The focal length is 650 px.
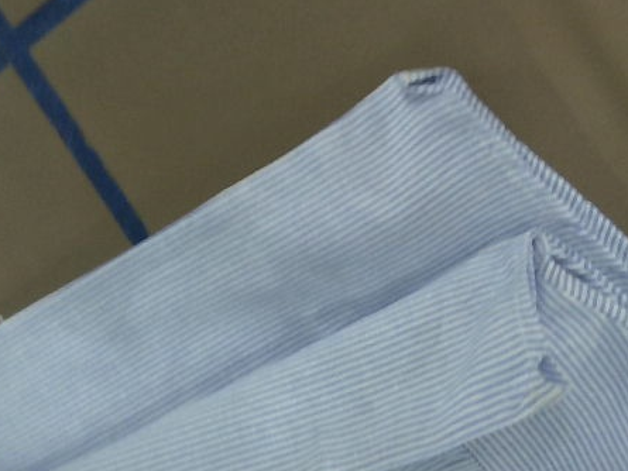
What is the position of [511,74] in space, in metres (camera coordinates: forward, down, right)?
(0.214, -0.053, 0.065)

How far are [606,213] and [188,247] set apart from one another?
0.15m

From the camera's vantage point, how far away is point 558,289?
0.660 ft

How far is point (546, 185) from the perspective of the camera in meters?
0.21

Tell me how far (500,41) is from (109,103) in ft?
0.47

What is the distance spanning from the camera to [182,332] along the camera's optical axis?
0.816 ft

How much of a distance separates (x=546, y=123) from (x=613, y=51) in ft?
0.10

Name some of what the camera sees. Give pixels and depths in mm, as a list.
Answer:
- shirt (363, 363): 222 mm

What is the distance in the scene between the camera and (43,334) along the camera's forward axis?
0.870 ft

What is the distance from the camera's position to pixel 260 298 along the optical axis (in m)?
0.24

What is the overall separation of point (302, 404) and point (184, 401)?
5.2 centimetres

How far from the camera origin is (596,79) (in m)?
0.21

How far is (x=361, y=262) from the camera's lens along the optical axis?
22.4 cm

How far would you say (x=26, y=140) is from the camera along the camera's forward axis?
26.1 cm

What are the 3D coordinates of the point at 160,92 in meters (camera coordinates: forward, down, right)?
(0.243, -0.053, -0.057)

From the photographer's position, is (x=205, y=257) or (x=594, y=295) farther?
(x=205, y=257)

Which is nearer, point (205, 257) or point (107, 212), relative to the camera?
point (205, 257)

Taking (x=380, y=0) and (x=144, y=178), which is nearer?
(x=380, y=0)
